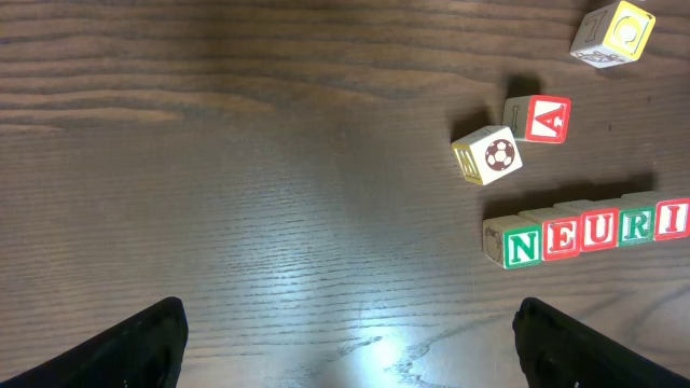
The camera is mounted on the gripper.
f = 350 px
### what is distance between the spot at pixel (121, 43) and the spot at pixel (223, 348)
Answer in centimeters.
22.2 centimeters

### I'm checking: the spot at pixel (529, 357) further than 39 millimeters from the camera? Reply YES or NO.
YES

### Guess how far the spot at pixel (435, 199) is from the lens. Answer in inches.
10.4 inches

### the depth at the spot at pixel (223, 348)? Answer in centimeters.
26.3 centimeters

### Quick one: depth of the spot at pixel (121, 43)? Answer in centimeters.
22.0 centimeters

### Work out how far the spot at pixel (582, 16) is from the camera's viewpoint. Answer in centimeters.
25.3 centimeters

